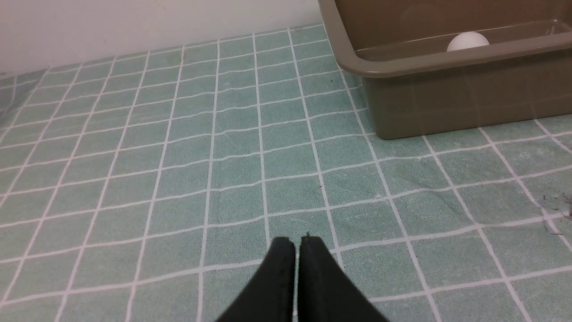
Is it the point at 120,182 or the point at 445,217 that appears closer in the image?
the point at 445,217

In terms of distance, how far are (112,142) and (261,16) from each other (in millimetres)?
261

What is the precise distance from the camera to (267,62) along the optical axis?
48.9 centimetres

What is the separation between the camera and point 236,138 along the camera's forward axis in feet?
1.27

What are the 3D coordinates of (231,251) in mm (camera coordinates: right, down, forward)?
(-40, 61, 289)

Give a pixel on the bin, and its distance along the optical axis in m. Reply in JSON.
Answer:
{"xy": [446, 62], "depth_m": 0.271}

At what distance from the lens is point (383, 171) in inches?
12.94

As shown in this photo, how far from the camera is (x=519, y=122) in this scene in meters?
0.35

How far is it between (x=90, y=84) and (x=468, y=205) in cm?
45.1

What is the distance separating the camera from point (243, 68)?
48.7cm

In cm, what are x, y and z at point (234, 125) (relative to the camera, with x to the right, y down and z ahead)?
(-5.3, -4.0, 40.3)

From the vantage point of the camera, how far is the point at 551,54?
28.6 cm

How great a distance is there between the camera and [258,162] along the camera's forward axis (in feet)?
1.17

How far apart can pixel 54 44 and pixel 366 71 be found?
0.46 metres

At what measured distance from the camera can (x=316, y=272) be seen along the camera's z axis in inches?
3.64

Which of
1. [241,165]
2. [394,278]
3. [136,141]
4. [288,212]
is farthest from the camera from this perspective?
[136,141]

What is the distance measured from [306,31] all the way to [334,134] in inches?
8.83

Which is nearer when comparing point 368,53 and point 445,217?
point 445,217
